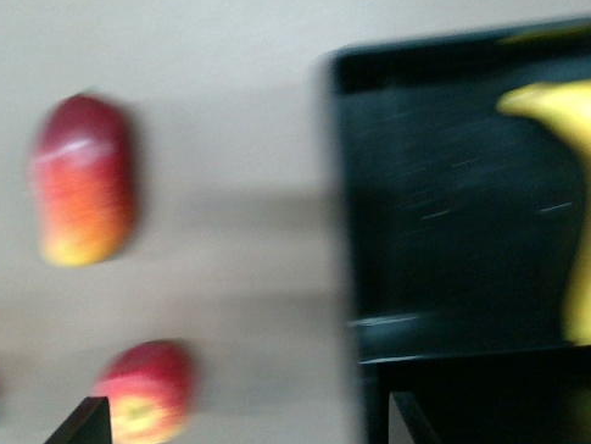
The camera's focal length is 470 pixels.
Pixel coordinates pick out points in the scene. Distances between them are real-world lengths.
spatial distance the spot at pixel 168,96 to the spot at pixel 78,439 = 25.9 cm.
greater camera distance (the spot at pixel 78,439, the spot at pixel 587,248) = The spot at pixel 587,248.
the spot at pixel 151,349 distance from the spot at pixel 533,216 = 30.1 cm.
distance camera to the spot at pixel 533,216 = 34.7 cm.
